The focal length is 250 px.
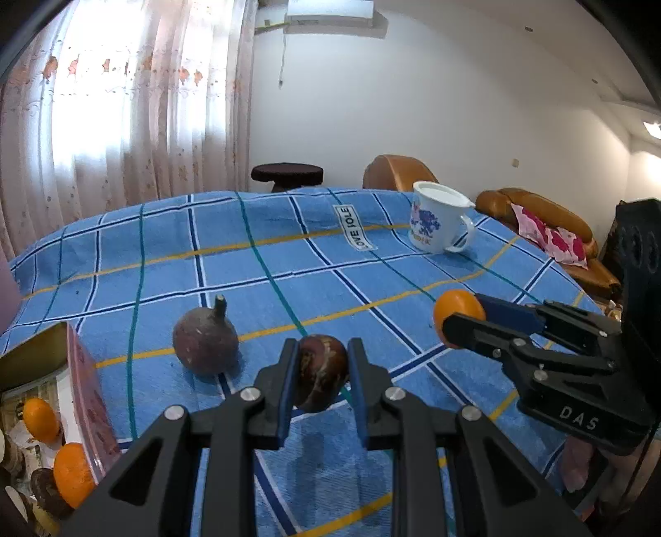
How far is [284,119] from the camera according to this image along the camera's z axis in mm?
2050

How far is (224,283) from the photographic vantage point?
26.1 cm

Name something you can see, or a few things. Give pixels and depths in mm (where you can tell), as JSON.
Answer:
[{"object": "stem", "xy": [219, 307], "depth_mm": 158}, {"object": "open box", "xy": [83, 397]}, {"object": "blue checked tablecloth", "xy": [289, 264], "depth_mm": 303}, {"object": "brown fruit", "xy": [321, 373], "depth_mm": 109}]

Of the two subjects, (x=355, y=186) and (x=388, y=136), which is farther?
(x=355, y=186)

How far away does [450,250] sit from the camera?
0.37 m

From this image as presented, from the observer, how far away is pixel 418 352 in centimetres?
20.0

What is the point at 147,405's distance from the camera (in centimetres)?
13.2

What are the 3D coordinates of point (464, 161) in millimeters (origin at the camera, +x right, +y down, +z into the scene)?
(1443, -1237, 2075)

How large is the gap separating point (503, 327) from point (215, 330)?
6.82 inches

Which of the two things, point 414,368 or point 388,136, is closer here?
point 414,368

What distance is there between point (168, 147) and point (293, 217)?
1343 millimetres

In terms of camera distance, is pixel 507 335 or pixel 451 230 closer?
pixel 507 335

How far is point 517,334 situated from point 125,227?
429 millimetres

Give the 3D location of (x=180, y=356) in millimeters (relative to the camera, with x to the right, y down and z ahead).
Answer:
(-98, 51, 148)

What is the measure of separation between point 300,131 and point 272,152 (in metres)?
0.35

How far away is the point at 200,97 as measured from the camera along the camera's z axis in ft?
4.17

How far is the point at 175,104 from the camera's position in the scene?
1035 millimetres

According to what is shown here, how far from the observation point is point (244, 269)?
0.28 metres
